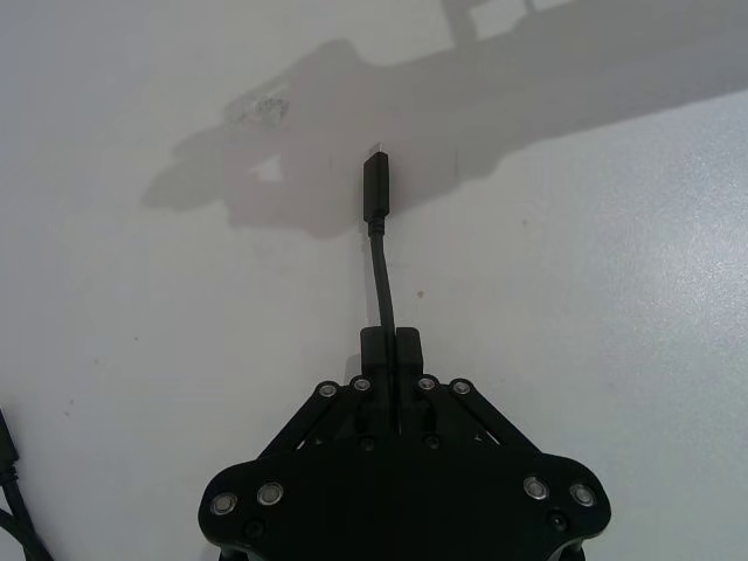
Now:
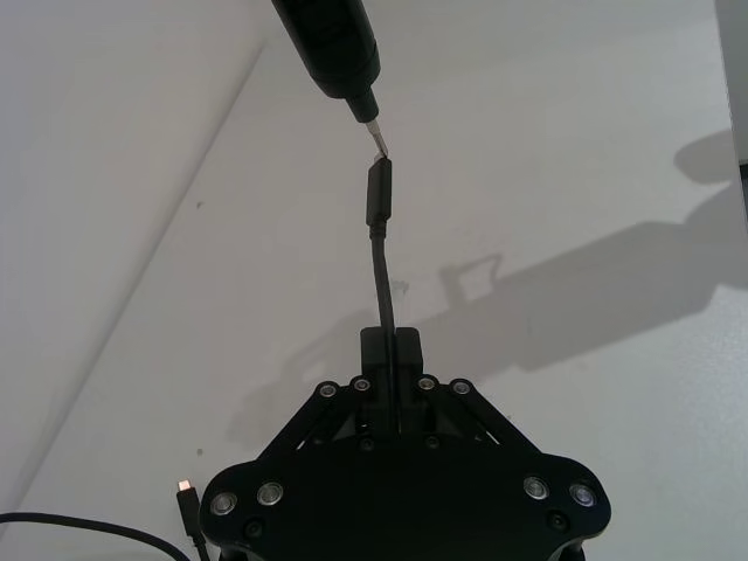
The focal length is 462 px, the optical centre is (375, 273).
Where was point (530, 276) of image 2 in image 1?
[467, 99]
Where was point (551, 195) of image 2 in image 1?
out of view
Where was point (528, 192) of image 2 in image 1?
out of view
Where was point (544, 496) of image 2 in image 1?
on the gripper
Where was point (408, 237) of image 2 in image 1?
[297, 38]
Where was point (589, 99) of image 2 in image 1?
out of view
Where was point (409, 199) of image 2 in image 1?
out of view
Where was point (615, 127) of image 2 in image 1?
out of view
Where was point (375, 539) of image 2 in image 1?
on the gripper
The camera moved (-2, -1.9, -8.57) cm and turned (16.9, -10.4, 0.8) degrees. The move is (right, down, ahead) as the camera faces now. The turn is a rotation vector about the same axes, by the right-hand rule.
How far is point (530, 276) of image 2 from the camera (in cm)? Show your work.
Same point in image 1: (467, 99)
Lens distortion: small
With the camera's turn undone = (467, 99) rotated by (-16.9, 10.4, -0.8) degrees = (548, 236)
Parallax in y = 236 − 276 = -40 px
Pixels from centre = 236 − 273 = -37 px
Depth = (focal length × move down − pixels from centre × move ahead) ÷ parallax = (462 × (-1.9) − (-37) × (-8.57)) ÷ (-40) = (-877.8 − 317.09) ÷ (-40) = -1194.89 ÷ (-40) = 29.9 cm
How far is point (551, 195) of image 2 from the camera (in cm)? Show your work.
Same point in image 1: out of view, so can't triangulate
Depth by eye ≈ 33.7 cm
